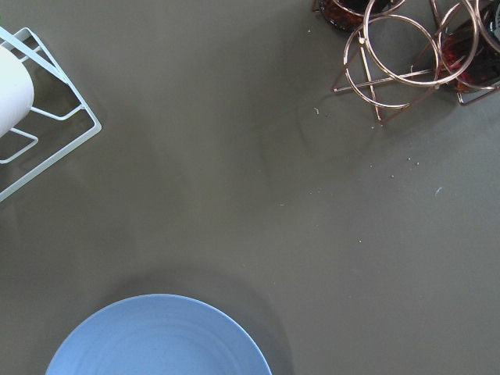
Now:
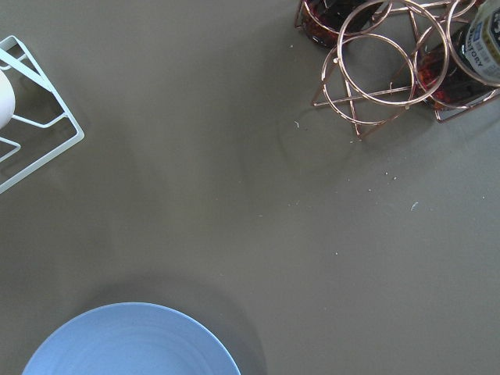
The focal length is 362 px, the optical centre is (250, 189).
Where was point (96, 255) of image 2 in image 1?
[117, 248]
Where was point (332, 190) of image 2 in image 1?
[354, 177]
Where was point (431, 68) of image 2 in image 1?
[455, 49]
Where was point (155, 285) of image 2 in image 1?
[178, 277]
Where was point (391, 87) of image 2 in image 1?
[411, 70]
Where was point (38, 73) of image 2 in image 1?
[53, 65]
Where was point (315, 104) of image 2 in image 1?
[335, 89]
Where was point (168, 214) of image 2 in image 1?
[188, 205]
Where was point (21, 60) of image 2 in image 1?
[36, 51]
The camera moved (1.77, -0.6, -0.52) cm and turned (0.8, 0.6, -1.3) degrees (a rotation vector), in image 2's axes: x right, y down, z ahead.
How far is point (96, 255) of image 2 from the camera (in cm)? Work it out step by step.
In image 1: (117, 248)
Lens distortion: small
Without the rotation = (117, 248) rotated by (-0.8, -0.6, 1.3) degrees = (111, 250)
Shift in x = 111 - 96 = 15 px
Pixels from centre = 111 - 250 = -139 px
Depth = (focal length * move right - pixels from centre * move ahead) / shift = (362 * 1.77 - (-139) * (-0.52)) / 15 = (640.74 - 72.28) / 15 = 568.46 / 15 = 37.9 cm
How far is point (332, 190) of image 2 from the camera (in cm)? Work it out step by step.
In image 1: (354, 177)
Lens distortion: small
Without the rotation = (354, 177) rotated by (-0.8, -0.6, 1.3) degrees = (350, 184)
Shift in x = 350 - 332 = 18 px
Pixels from centre = 350 - 250 = 100 px
Depth = (focal length * move right - pixels from centre * move ahead) / shift = (362 * 1.77 - 100 * (-0.52)) / 18 = (640.74 - (-52)) / 18 = 692.74 / 18 = 38.5 cm
